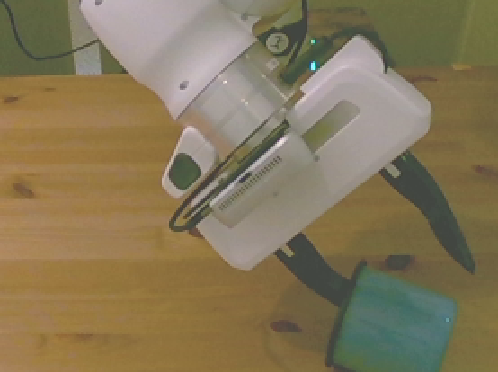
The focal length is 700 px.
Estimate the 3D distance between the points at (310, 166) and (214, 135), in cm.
7.2
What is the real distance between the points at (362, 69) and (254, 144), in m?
0.092
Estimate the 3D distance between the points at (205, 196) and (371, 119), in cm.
14.2
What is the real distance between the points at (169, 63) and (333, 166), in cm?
13.6
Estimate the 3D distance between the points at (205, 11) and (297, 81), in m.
0.082
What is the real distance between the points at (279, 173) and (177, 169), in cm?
7.7
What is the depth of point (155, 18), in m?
0.491
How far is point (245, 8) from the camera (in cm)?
52.8
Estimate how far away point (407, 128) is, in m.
0.461
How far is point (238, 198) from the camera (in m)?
0.541
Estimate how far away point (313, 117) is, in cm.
49.0
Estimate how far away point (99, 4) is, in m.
0.505
